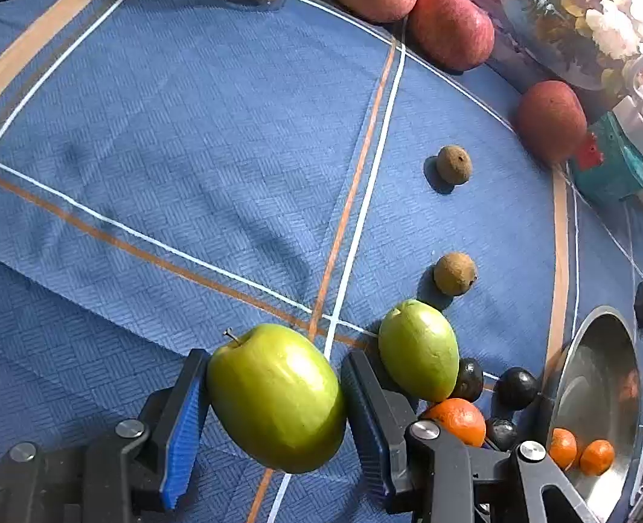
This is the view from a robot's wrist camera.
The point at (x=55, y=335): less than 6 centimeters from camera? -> no
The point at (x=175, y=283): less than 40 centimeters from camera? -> yes
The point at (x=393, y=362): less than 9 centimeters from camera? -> no
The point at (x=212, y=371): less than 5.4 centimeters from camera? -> no
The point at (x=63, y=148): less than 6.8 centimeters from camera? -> no
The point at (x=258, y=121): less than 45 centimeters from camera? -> yes
